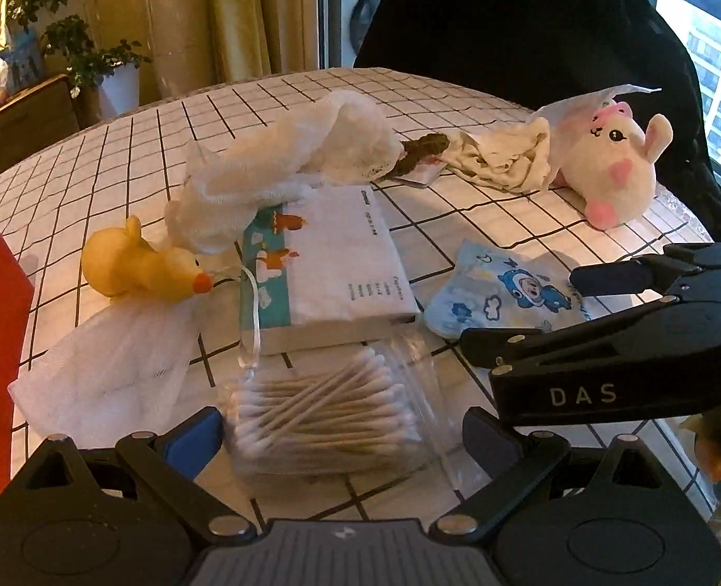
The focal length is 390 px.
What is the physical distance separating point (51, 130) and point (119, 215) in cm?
141.1

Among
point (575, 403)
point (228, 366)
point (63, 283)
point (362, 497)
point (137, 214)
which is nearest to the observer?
point (575, 403)

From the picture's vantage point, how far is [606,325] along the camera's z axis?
111 millimetres

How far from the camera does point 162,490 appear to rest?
0.065 m

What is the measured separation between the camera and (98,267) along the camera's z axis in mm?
188

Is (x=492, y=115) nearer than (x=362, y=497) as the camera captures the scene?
No

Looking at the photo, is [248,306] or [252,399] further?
[248,306]

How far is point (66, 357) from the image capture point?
6.57 inches

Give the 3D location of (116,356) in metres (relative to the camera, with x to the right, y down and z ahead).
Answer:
(-0.129, 0.032, 0.176)

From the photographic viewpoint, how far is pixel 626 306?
0.693ft

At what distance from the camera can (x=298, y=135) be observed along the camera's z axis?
0.200 m

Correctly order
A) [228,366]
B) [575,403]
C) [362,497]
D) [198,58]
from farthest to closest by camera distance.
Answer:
1. [198,58]
2. [228,366]
3. [362,497]
4. [575,403]

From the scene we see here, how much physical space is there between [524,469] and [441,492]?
75 mm

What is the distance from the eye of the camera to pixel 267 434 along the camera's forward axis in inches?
5.25

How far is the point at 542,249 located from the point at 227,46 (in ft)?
4.905

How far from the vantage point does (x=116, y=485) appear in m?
0.074

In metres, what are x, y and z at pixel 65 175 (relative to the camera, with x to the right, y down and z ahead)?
(-0.330, -0.140, 0.334)

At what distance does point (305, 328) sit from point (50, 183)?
1.263 ft

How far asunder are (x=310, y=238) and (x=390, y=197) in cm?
9.5

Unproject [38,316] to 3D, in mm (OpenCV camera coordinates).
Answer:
(-213, 12, 193)

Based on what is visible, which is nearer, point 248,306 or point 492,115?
point 248,306

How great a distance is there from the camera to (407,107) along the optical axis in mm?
426

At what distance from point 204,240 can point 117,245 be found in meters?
0.056
